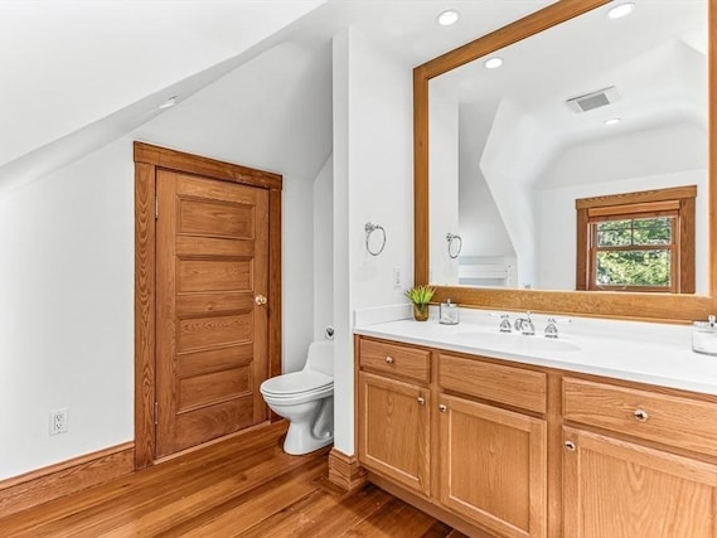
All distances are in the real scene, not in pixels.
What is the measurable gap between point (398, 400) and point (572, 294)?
0.96 m

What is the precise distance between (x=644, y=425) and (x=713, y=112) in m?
1.23

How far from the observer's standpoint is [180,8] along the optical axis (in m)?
1.20

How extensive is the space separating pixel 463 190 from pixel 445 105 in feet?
1.73

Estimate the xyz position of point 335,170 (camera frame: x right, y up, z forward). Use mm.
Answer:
(-126, 533, 2096)

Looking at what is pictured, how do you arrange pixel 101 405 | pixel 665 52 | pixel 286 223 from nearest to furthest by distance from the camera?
pixel 665 52, pixel 101 405, pixel 286 223

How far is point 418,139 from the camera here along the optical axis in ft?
7.82

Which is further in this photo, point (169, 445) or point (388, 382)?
point (169, 445)

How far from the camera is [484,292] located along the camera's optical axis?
85.0 inches

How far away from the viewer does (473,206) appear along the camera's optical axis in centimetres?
231

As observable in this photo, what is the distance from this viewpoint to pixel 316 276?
125 inches

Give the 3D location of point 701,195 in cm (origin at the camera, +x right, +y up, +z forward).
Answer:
(135, 29, 159)

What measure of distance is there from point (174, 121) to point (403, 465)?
7.24ft

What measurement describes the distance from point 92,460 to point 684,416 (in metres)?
2.51

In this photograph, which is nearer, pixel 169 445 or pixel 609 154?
pixel 609 154

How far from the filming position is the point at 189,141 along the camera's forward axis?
2.33m

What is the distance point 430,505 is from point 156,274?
75.5 inches

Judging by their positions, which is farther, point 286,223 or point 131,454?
point 286,223

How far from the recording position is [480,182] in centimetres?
230

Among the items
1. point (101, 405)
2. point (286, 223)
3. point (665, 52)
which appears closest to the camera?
point (665, 52)

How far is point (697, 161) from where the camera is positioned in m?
1.60

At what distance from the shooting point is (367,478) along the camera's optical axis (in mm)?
2043

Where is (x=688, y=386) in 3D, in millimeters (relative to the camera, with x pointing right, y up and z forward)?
(922, -328, 1123)
